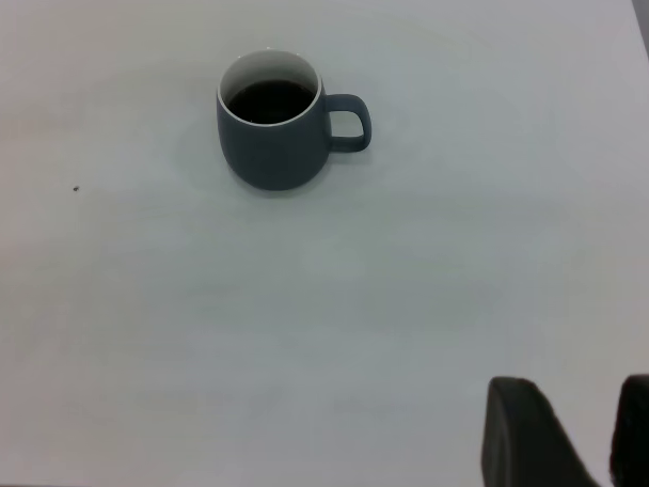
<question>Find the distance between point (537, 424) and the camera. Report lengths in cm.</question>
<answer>Approx. 10.3 cm</answer>
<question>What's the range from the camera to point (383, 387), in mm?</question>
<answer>Approx. 484 mm</answer>
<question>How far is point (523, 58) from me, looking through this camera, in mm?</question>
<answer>Approx. 651 mm</answer>
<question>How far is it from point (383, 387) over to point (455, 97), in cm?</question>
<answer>Approx. 29.5 cm</answer>
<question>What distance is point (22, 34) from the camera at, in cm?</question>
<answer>Approx. 66.8 cm</answer>
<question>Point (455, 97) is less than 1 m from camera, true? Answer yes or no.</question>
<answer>Yes</answer>
